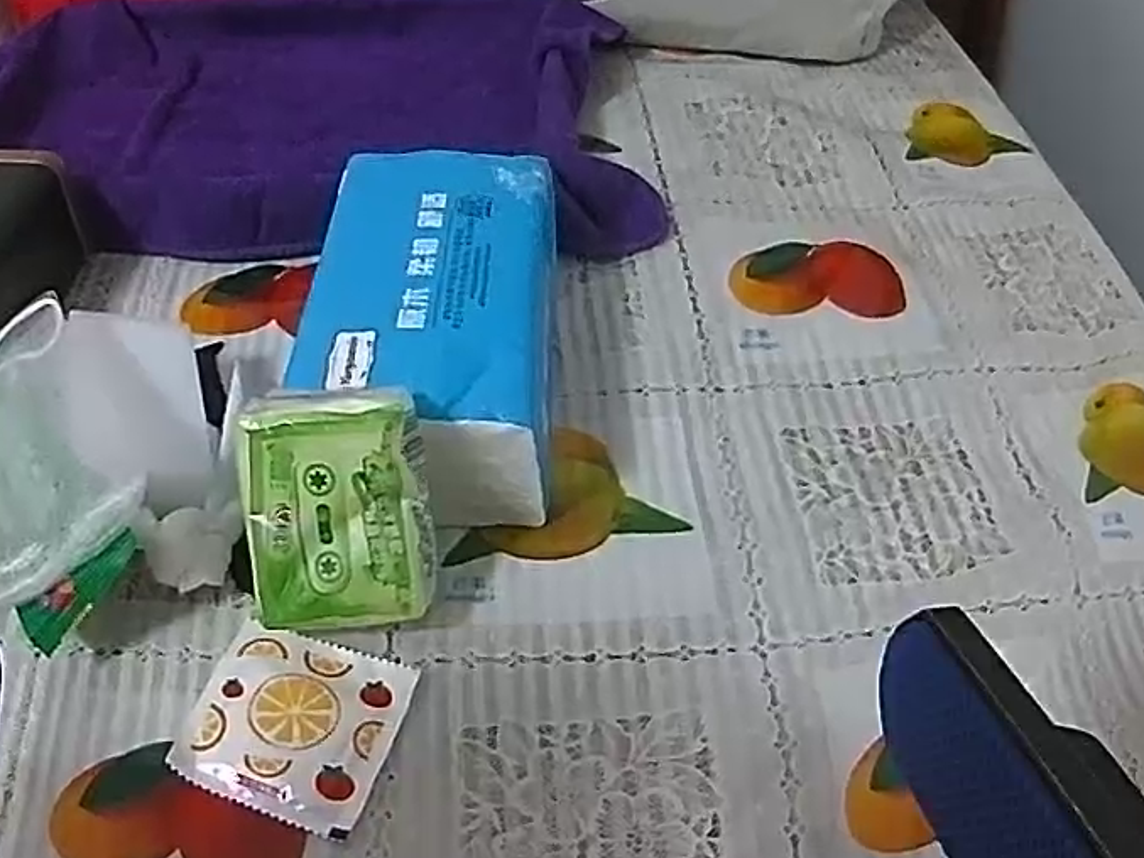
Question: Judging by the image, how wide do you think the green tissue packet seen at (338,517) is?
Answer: 0.056 m

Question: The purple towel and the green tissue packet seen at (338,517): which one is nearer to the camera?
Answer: The green tissue packet

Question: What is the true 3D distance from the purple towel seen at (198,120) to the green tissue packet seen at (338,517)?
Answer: 0.332 m

